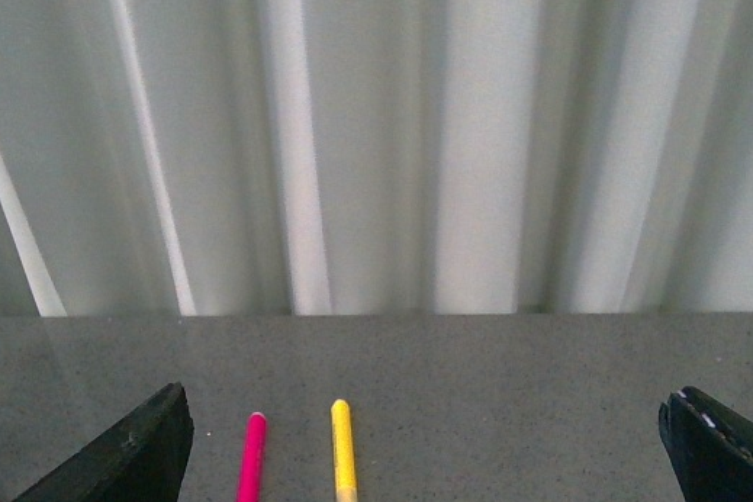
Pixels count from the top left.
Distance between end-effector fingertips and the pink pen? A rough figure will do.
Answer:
373 mm
